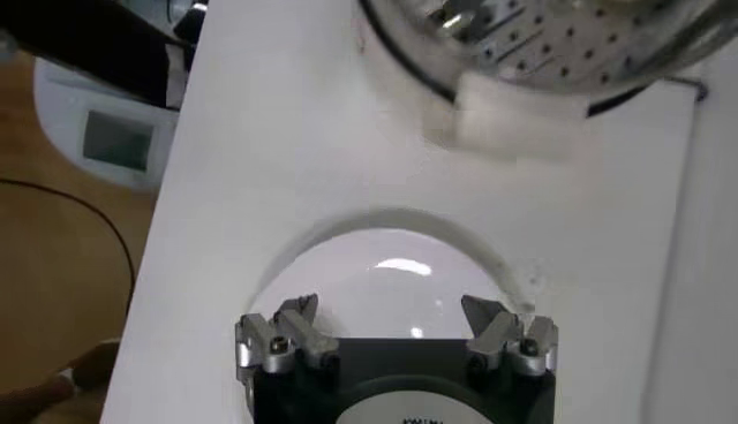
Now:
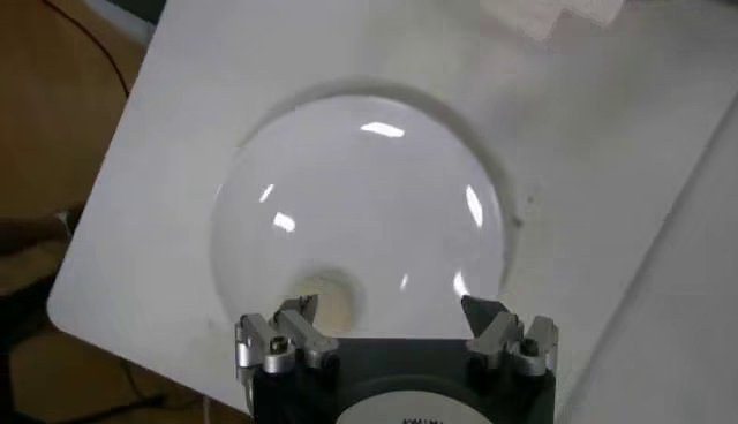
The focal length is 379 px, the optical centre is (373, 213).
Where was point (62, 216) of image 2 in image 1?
[67, 372]
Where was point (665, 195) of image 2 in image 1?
[656, 247]
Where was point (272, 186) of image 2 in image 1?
hidden
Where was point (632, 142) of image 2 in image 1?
[610, 207]
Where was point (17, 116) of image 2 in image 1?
[12, 282]
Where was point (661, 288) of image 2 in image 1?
[684, 337]
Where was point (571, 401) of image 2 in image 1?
out of view
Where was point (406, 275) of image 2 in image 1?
hidden
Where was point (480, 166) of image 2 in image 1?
[479, 265]
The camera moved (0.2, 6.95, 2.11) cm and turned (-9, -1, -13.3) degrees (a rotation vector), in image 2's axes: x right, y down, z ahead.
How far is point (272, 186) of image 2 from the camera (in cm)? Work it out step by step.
Same point in image 1: hidden, so can't triangulate
Depth ≈ 41.3 cm
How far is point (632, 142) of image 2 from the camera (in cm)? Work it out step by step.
Same point in image 1: (610, 207)
Lens distortion: small
With the camera's turn undone = (610, 207) rotated by (9, 1, 13.3) degrees = (622, 204)
Shift in y = 204 - 142 = 62 px
Pixels from centre = 204 - 213 = -9 px
Depth = (focal length · move down - pixels from centre · move ahead) / shift = (379 · 6.95 - (-9) · 2.11) / 62 = (2634.05 - (-18.99)) / 62 = 2653.04 / 62 = 42.8 cm
